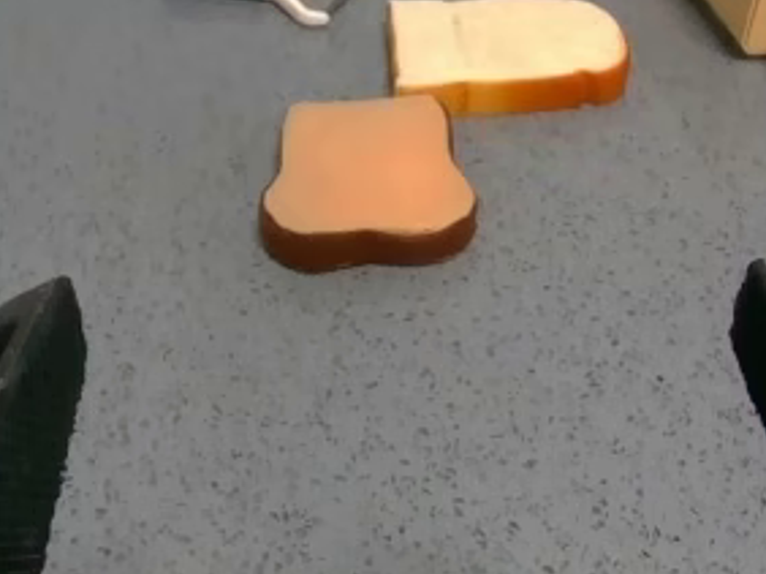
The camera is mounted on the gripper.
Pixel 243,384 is 0.0 cm above the countertop.
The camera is 26.1 cm above the countertop.
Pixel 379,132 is 2.3 cm above the countertop.
